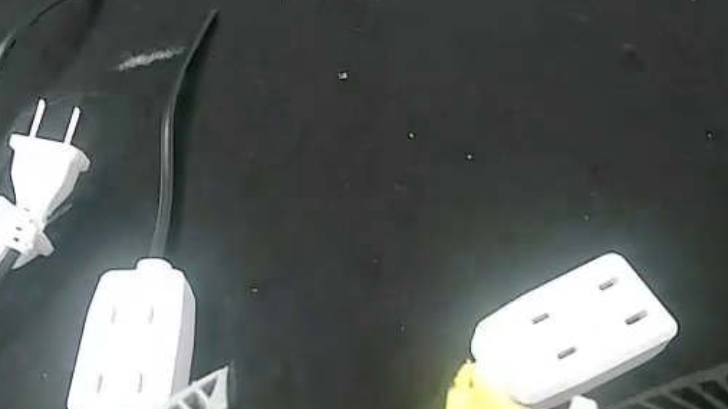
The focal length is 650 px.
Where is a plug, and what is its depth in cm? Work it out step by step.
Location: (583, 329)
Endpoints: (545, 285), (595, 385)
Span in pixels = sqrt((595 - 545)^2 + (385 - 285)^2) = 112 px
Actual span ≈ 3.1 cm
Depth = focal length * actual span / span in pixels = 650 * 3.1 / 112 = 18.0 cm
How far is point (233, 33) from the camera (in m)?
0.282
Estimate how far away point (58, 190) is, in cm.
21.4
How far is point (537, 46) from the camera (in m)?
0.263
